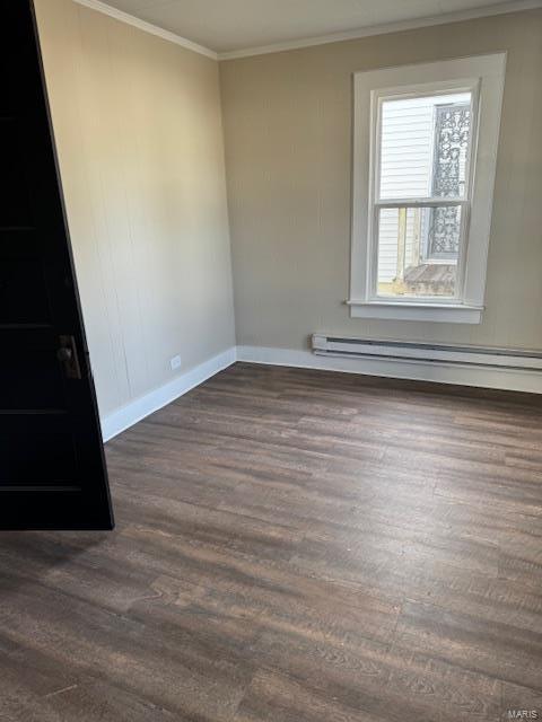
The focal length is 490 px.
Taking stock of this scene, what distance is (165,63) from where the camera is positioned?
3.60 metres

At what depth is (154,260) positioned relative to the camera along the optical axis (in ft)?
12.1

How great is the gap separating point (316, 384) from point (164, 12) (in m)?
2.90

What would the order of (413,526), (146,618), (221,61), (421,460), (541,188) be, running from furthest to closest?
(221,61) → (541,188) → (421,460) → (413,526) → (146,618)

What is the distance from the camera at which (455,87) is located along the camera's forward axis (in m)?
3.57

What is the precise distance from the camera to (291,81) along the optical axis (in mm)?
4020

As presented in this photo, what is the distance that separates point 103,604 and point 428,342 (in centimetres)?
318

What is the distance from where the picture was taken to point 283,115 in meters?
4.13

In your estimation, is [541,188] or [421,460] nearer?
[421,460]

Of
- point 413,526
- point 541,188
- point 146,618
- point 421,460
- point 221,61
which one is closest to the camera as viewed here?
point 146,618

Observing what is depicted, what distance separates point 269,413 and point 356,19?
9.42 ft

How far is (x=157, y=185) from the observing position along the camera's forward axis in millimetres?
3652

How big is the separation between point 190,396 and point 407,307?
1.96 metres

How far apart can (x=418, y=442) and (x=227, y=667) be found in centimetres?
195

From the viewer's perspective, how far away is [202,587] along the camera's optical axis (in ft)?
6.70

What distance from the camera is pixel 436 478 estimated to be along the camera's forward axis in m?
2.78

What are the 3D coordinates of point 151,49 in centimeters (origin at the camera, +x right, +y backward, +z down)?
(-83, -345, -218)

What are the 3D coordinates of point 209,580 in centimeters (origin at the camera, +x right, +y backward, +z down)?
(-26, -208, 93)

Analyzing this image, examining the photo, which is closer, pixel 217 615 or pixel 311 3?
pixel 217 615

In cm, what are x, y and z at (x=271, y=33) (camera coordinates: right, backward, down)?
(0, -366, -244)

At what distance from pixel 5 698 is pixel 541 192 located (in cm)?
412

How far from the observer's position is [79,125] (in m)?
2.94

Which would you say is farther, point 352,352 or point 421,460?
point 352,352
